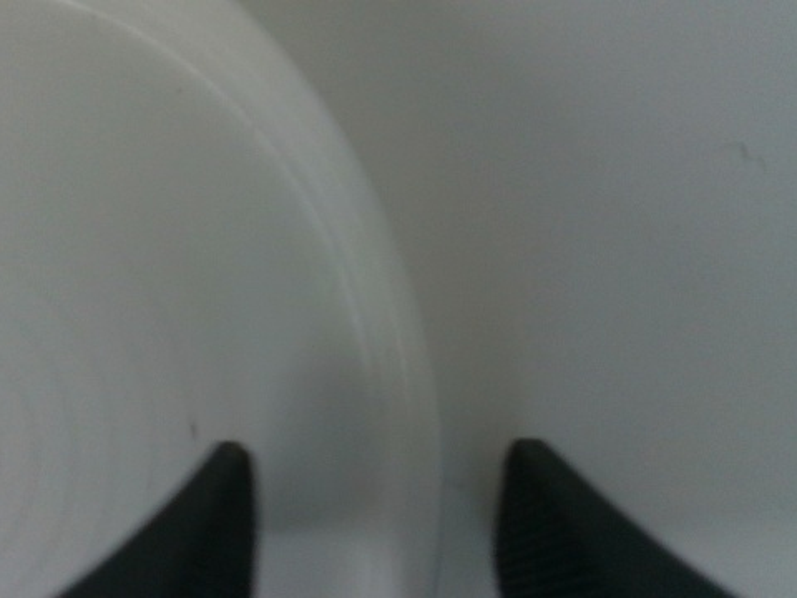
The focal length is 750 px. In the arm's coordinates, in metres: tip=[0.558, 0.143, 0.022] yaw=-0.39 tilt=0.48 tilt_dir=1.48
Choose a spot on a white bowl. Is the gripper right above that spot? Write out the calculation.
White bowl: at (57, 299)
Where the gripper would land: (376, 502)
Offset right in the image ~ -0.054 m
Offset up in the image ~ 0.034 m
Image right, in the arm's axes = (cos(yaw), sin(yaw)) = (cos(-0.39), sin(-0.39)) = (0.925, -0.380)
Image up, in the arm's axes = (-sin(yaw), cos(yaw)) = (0.380, 0.925)
Move = offset right * image right + offset up * image up = -0.054 * (0.925, -0.380) + 0.034 * (0.380, 0.925) = (-0.037, 0.052) m
Goal = tip + move = (0.558, 0.143) + (-0.037, 0.052) = (0.521, 0.195) m
Distance to move = sqrt((-0.037)**2 + 0.052**2) = 0.064 m
Lined up (within 0.02 m)? 0.064 >= 0.02, so no
